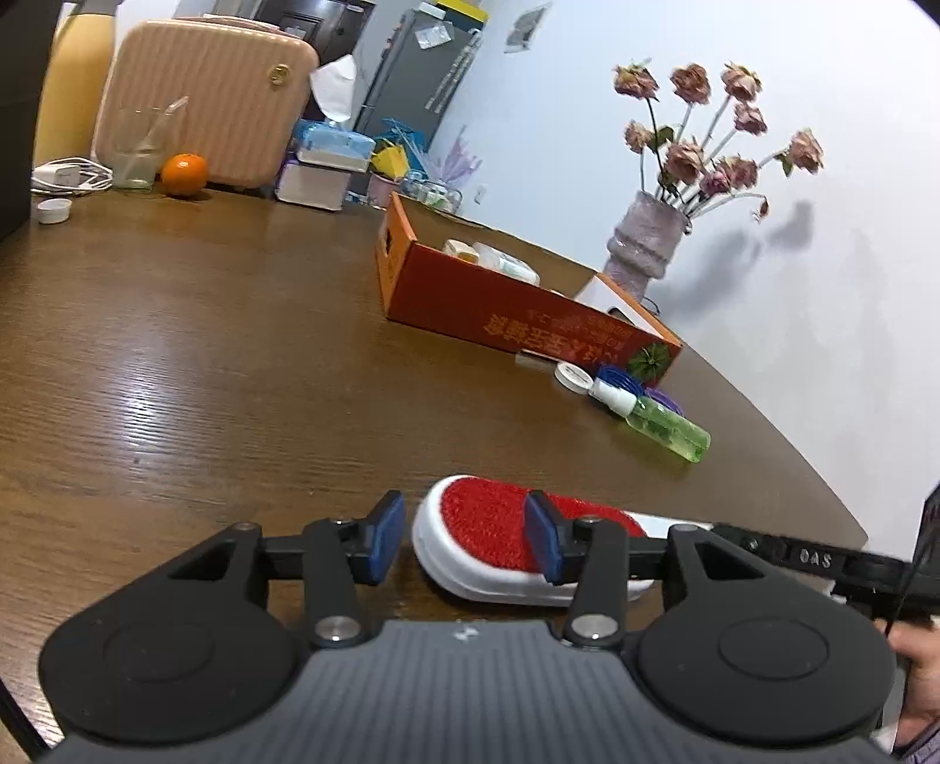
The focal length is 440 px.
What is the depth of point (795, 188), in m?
0.66
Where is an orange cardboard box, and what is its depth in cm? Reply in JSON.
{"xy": [432, 290], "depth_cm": 35.2}
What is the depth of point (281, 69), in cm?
41.9
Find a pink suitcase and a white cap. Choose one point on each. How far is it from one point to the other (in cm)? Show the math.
Pink suitcase: pixel (242, 73), depth ~ 40.1 cm
White cap: pixel (569, 375), depth ~ 40.4 cm
Offset across the image ~ 55.7 cm
Depth offset = 40.4 - 40.1 = 0.3 cm
Total distance = sqrt(offset across the image**2 + depth offset**2) = sqrt(55.7**2 + 0.3**2) = 55.7 cm
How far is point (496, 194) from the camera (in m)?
1.85
